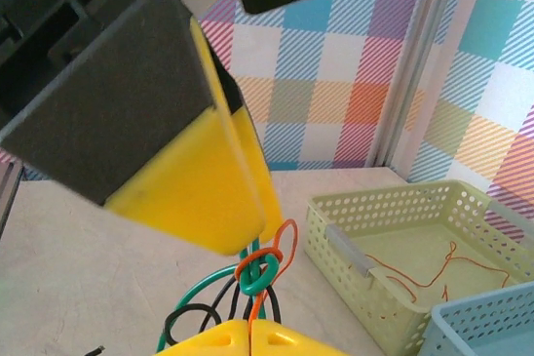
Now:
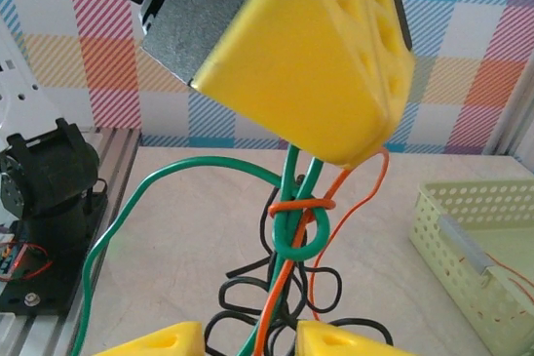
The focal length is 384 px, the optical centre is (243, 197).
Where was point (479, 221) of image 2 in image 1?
[364, 228]
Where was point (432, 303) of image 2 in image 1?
[328, 310]
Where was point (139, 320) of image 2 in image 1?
out of view
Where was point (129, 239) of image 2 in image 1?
[8, 285]
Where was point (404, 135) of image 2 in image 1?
[296, 153]
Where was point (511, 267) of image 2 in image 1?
[393, 267]
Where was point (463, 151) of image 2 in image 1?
[348, 165]
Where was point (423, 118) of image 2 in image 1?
[310, 137]
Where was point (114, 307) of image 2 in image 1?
out of view
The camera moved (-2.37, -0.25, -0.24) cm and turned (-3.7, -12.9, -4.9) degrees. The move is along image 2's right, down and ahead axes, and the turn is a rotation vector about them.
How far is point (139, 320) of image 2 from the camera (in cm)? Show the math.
Same point in image 1: out of view, so can't triangulate
Estimated depth ≈ 38.1 cm
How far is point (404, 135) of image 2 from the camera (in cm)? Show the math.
Same point in image 1: (296, 153)
Lens distortion: small
Without the rotation = (296, 153) rotated by (3.7, 12.9, 4.9) degrees = (395, 133)
Disparity in x = 395 - 404 = -9 px, too small to triangulate
Estimated depth ≈ 76.5 cm
